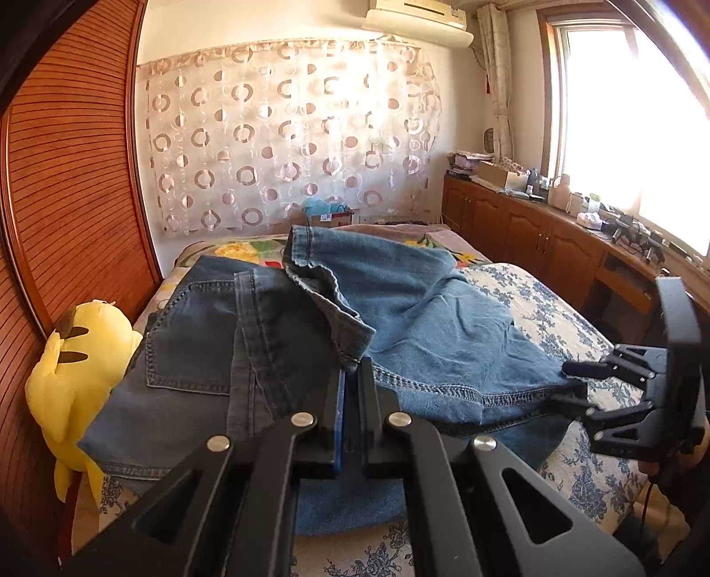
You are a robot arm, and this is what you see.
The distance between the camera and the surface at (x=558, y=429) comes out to 16.9 centimetres.
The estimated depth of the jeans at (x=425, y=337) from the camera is 22.4 centimetres.
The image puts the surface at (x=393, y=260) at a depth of 25.5 centimetres.
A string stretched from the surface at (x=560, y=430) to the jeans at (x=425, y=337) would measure 16.1 centimetres.
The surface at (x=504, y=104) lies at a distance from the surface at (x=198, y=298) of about 231.0 centimetres.
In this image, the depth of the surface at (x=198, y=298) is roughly 26.6 centimetres.
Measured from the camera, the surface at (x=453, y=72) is 156.9 centimetres away.
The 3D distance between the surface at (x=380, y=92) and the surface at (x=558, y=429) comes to 213.4 centimetres.
